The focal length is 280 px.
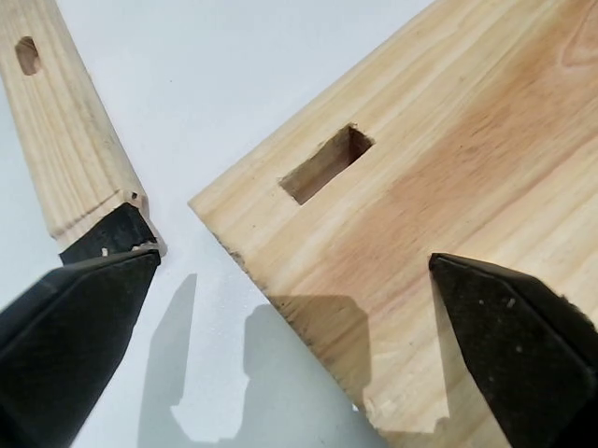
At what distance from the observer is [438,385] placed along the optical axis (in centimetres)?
10.4

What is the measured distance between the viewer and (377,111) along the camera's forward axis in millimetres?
118

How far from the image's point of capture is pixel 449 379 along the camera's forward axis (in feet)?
0.33

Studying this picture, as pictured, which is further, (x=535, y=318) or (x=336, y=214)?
(x=336, y=214)

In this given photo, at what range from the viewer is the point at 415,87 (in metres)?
0.12

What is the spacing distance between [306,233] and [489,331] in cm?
6.5

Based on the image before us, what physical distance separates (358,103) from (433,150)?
37 millimetres

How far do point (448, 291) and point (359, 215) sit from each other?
0.04 metres

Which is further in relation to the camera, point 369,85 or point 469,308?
point 369,85

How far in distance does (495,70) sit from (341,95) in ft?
0.22

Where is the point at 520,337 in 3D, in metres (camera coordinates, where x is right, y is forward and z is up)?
(0.050, 0.064, -0.022)

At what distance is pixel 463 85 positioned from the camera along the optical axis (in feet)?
0.37

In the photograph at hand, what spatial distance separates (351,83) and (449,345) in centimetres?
10.9

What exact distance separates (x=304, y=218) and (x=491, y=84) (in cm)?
9.2

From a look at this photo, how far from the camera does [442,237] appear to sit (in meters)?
0.10

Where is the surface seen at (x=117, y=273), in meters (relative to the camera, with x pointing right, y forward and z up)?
(-0.052, 0.083, -0.010)

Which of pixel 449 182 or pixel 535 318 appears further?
pixel 449 182

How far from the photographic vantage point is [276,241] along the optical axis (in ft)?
0.37

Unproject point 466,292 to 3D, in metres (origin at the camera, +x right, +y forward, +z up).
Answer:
(0.049, 0.082, -0.015)

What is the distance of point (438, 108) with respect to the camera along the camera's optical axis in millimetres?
113

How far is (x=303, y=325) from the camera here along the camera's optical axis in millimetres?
95
